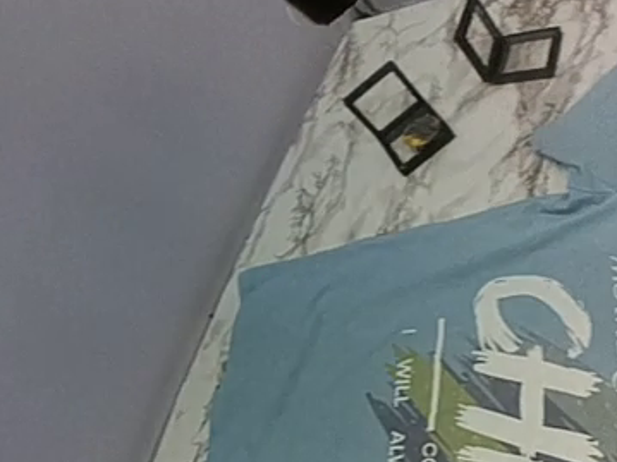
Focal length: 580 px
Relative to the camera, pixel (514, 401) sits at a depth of 392 millimeters.
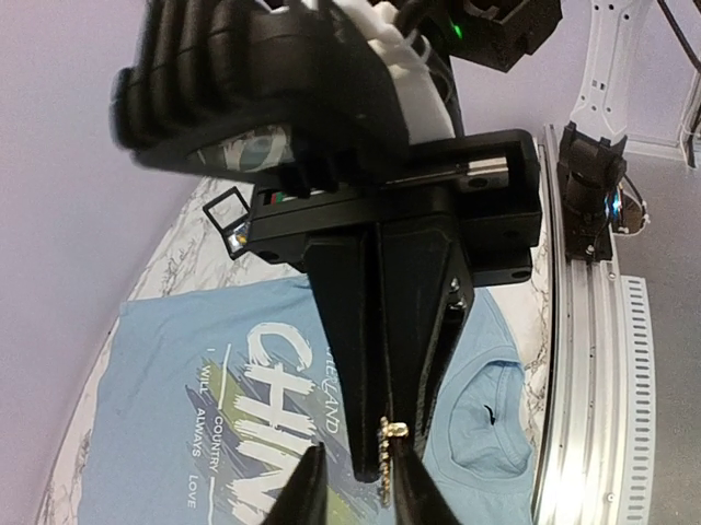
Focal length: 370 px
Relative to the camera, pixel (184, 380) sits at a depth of 477 millimeters.
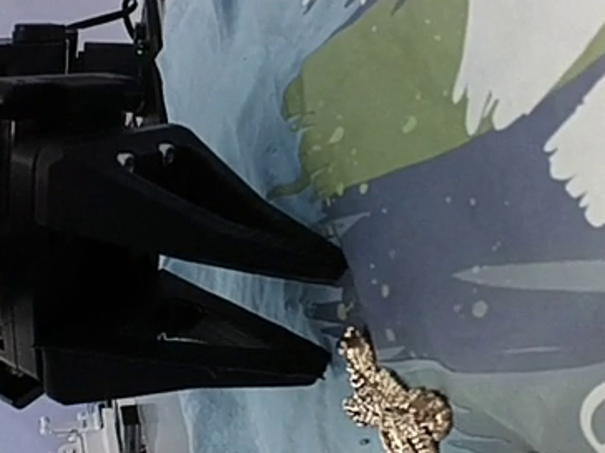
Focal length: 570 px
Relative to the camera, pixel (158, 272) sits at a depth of 197 millimeters.
